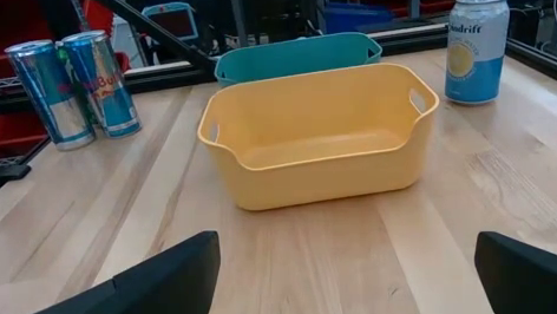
estimated 3D distance, the spot at pixel x=549, y=129 to the spot at pixel x=32, y=84 = 61.3 cm
camera depth of the spot at pixel x=543, y=90 = 47.2 cm
the spot at pixel x=412, y=2 observed depth = 263.1 cm
the spot at pixel x=549, y=129 camera range = 38.8 cm
lens-to-spot at pixel x=320, y=300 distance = 25.3 cm
more remote of the spot at pixel x=436, y=252 and the spot at pixel x=32, y=84 = The spot at pixel x=32, y=84
distance from camera to the spot at pixel x=305, y=106 = 42.3 cm
the spot at pixel x=305, y=106 to the spot at pixel x=543, y=90 straight line = 32.2 cm
